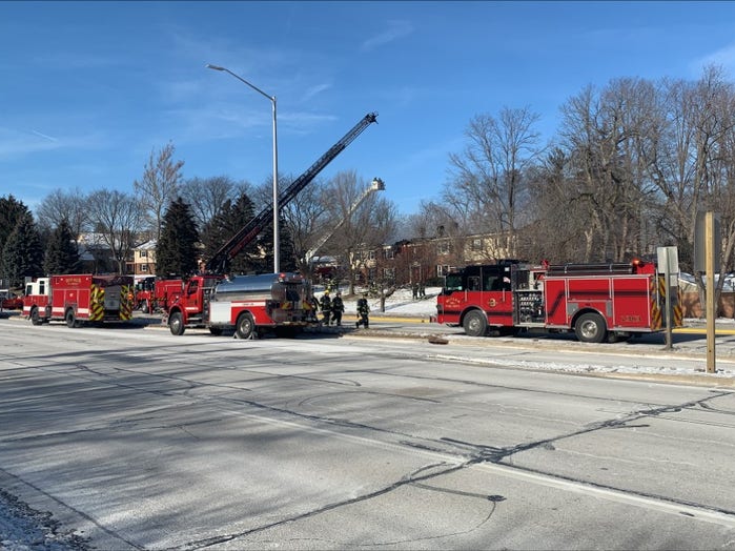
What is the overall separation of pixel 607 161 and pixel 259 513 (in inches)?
1674

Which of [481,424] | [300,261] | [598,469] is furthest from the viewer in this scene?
[300,261]

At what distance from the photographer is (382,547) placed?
4.70m

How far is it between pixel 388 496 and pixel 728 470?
3.27 meters

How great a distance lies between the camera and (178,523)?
5284 mm

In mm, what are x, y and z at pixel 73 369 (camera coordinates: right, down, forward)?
(-7150, 2286, 15694)

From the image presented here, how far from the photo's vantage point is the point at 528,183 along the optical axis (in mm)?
47349

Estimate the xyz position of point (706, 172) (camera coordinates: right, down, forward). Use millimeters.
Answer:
(20200, -6115, 38772)

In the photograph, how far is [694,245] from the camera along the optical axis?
10938 millimetres

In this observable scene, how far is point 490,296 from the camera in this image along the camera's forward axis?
74.7ft

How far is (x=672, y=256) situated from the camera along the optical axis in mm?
16043

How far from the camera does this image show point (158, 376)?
14.0 m

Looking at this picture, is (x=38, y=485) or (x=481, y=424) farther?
(x=481, y=424)

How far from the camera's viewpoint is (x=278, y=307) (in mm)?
23263

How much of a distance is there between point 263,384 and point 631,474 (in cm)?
780

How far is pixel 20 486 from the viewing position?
6.46 m

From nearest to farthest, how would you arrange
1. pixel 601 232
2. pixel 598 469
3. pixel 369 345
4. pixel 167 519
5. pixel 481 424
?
1. pixel 167 519
2. pixel 598 469
3. pixel 481 424
4. pixel 369 345
5. pixel 601 232

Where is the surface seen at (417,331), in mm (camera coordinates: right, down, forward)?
(1996, 2226, 25637)

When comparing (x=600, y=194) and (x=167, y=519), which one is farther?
(x=600, y=194)

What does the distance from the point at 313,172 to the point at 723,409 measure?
47.2m

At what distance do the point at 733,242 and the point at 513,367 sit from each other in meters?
29.0

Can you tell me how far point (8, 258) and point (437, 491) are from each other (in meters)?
85.7

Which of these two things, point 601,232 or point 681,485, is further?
point 601,232
